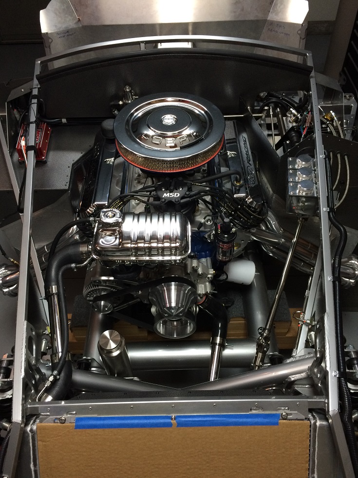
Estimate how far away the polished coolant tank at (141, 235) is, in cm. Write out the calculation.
Endpoints: (94, 234), (190, 239)
Physical span ≈ 28.4 cm
Span in the image = sqrt((190 - 94)^2 + (239 - 234)^2) = 96 px
Focal length ≈ 400 px
Distance = focal length * physical span / span in the image = 400 * 28.4 / 96 = 118.3 cm
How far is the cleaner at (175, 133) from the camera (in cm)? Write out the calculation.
Endpoints: (113, 130), (224, 130)
Physical span ≈ 36.0 cm
Span in the image = 224 - 113 = 111 px
Distance = focal length * physical span / span in the image = 400 * 36.0 / 111 = 129.7 cm
